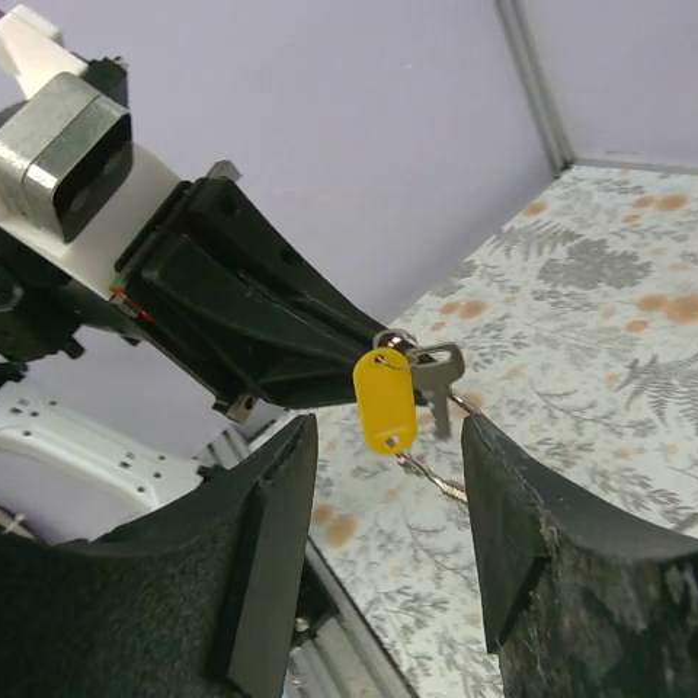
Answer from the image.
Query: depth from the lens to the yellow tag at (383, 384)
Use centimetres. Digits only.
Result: 20.3
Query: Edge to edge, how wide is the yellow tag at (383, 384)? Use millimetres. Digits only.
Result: 20
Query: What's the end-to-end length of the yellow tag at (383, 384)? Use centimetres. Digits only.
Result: 3.8
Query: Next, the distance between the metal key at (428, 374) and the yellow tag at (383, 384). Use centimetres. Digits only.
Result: 2.5
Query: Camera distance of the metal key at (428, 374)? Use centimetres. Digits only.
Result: 22.1
